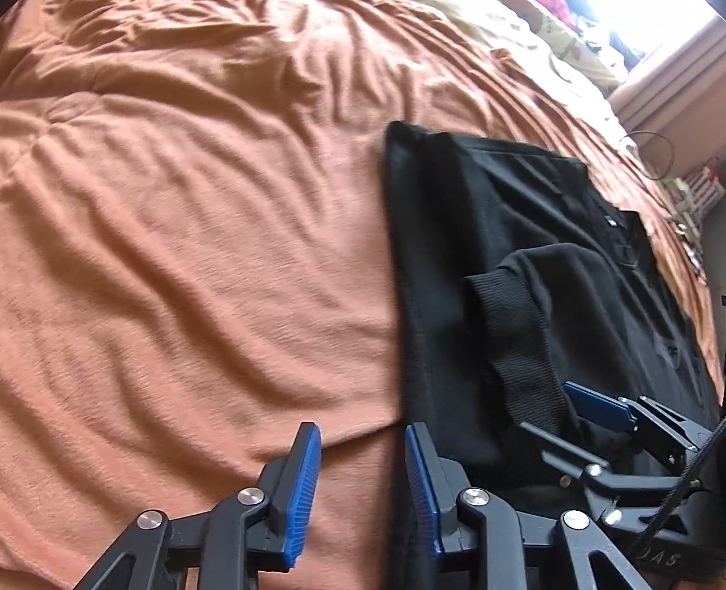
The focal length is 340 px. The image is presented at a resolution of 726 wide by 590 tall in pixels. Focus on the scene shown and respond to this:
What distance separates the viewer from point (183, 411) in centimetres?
11.5

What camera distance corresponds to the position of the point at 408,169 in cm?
22.6

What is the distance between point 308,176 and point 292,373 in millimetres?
126

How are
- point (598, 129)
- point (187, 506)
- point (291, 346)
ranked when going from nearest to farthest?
point (187, 506), point (291, 346), point (598, 129)

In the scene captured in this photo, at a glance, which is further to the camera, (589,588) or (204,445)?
(204,445)

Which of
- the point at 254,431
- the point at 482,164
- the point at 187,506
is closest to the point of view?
the point at 187,506

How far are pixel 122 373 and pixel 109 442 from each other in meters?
0.030

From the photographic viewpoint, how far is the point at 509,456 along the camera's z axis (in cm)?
14.9

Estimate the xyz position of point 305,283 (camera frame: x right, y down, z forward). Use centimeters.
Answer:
(-2.9, -0.6, 16.9)

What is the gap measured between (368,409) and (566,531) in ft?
0.340

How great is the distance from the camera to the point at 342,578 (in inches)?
4.14

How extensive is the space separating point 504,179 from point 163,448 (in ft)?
0.987

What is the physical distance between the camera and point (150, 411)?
110 millimetres

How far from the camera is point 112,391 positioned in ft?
0.359

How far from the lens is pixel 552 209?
11.16 inches

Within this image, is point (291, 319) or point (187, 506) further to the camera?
point (291, 319)

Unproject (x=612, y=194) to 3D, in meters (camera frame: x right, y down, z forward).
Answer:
(0.352, -0.159, 0.377)

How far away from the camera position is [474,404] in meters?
0.160

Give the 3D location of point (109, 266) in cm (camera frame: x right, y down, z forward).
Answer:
(-11.9, -1.8, 12.9)

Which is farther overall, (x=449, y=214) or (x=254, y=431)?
(x=449, y=214)

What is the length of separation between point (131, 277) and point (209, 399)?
0.068 metres

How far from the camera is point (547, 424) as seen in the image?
153 millimetres

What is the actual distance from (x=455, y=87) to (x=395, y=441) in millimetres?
337
